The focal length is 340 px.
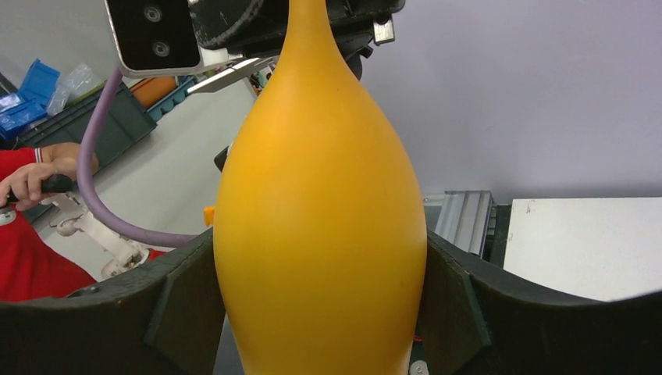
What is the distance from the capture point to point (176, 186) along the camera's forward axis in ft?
5.808

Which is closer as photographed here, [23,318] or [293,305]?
[23,318]

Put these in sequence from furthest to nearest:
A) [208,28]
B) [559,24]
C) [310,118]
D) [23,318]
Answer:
1. [559,24]
2. [208,28]
3. [310,118]
4. [23,318]

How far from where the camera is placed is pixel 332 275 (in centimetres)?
8.5

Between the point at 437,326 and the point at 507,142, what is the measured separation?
0.571m

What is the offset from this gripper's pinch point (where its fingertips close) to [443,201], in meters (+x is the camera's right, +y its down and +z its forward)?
(0.245, 0.013, 0.566)

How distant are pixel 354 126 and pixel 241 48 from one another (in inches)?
4.65

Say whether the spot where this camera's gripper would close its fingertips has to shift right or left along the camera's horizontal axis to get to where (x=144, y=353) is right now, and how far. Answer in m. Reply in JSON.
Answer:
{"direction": "left", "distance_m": 0.037}

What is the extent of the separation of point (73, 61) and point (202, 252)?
76.83 inches

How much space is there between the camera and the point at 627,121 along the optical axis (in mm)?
486

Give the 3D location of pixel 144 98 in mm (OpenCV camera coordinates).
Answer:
(-892, -431, 1633)

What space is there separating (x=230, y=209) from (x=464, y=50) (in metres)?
0.535

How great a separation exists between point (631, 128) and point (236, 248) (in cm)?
62.4

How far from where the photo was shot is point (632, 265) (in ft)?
1.525

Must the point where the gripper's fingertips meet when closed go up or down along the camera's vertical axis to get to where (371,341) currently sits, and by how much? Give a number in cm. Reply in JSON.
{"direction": "down", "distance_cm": 2.4}

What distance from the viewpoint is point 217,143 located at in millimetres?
1902

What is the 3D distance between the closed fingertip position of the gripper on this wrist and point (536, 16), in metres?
0.483

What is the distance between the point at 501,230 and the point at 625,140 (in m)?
0.226

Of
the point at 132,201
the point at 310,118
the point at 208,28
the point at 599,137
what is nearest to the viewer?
the point at 310,118

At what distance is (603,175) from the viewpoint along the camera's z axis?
55.4 cm

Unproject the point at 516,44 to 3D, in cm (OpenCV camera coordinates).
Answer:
(27.1, -20.6, 48.4)

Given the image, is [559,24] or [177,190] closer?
[559,24]

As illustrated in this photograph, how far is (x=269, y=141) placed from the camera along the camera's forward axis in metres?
0.087

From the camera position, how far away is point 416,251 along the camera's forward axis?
100 mm

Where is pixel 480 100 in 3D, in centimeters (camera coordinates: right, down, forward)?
(25.3, -14.4, 56.2)

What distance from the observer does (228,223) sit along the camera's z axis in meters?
0.092

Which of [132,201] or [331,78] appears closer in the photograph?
[331,78]
